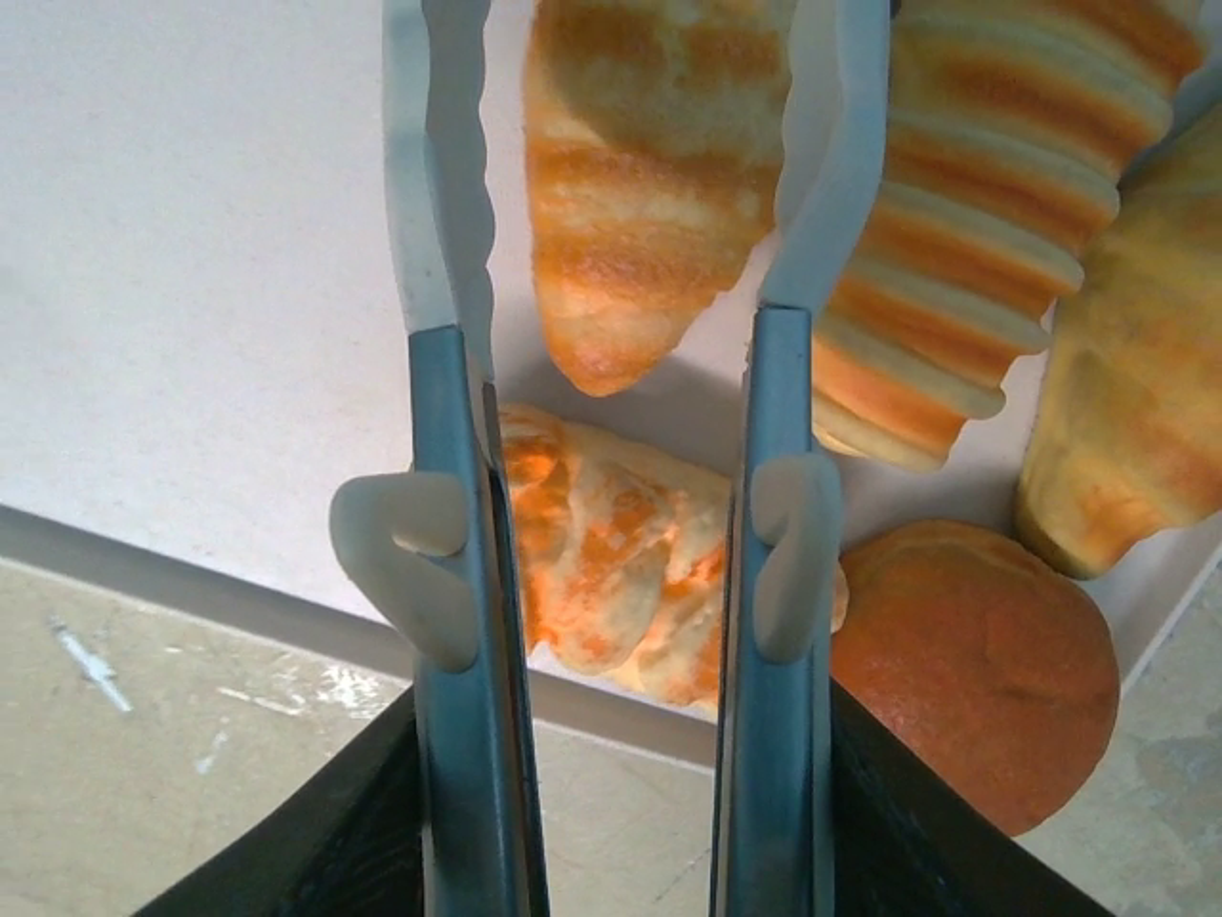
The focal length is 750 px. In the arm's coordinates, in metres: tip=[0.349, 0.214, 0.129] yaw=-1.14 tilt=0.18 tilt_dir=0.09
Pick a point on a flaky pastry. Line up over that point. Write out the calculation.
Flaky pastry: at (611, 554)
Where the gripper would land: (602, 493)
Error right in the image: about 0.002 m
Error up in the image: about -0.013 m
Image right, in the arm's axes = (cos(yaw), sin(yaw)) = (cos(-1.14), sin(-1.14)) = (0.418, -0.909)
Image up, in the arm's axes = (-sin(yaw), cos(yaw)) = (0.909, 0.418)
Move = error right * image right + error up * image up = 0.002 * (0.418, -0.909) + (-0.013) * (0.909, 0.418) = (-0.011, -0.007) m
New position = tip + move = (0.349, 0.214) + (-0.011, -0.007) = (0.338, 0.207) m
Distance to move = sqrt((-0.011)^2 + (-0.007)^2) = 0.013 m
Lined up before the move (within 0.02 m)? 0.013 < 0.02, so yes
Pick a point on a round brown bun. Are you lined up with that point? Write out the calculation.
Round brown bun: at (974, 660)
Where the gripper would land: (602, 493)
Error right in the image: about 0.092 m
Error up in the image: about -0.048 m
Image right, in the arm's axes = (cos(yaw), sin(yaw)) = (cos(-1.14), sin(-1.14)) = (0.418, -0.909)
Image up, in the arm's axes = (-sin(yaw), cos(yaw)) = (0.909, 0.418)
Move = error right * image right + error up * image up = 0.092 * (0.418, -0.909) + (-0.048) * (0.909, 0.418) = (-0.005, -0.104) m
New position = tip + move = (0.349, 0.214) + (-0.005, -0.104) = (0.344, 0.110) m
Distance to move = sqrt((-0.005)^2 + (-0.104)^2) = 0.104 m
Lined up (within 0.02 m)? 0.104 >= 0.02, so no
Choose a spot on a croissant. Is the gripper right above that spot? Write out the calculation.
Croissant: at (640, 190)
Where the gripper would land: (602, 493)
Error right in the image: about 0.009 m
Error up in the image: about 0.065 m
Image right, in the arm's axes = (cos(yaw), sin(yaw)) = (cos(-1.14), sin(-1.14)) = (0.418, -0.909)
Image up, in the arm's axes = (-sin(yaw), cos(yaw)) = (0.909, 0.418)
Move = error right * image right + error up * image up = 0.009 * (0.418, -0.909) + 0.065 * (0.909, 0.418) = (0.063, 0.019) m
New position = tip + move = (0.349, 0.214) + (0.063, 0.019) = (0.412, 0.233) m
Distance to move = sqrt(0.063^2 + 0.019^2) = 0.066 m
Lined up (within 0.02 m)? 0.066 >= 0.02, so no
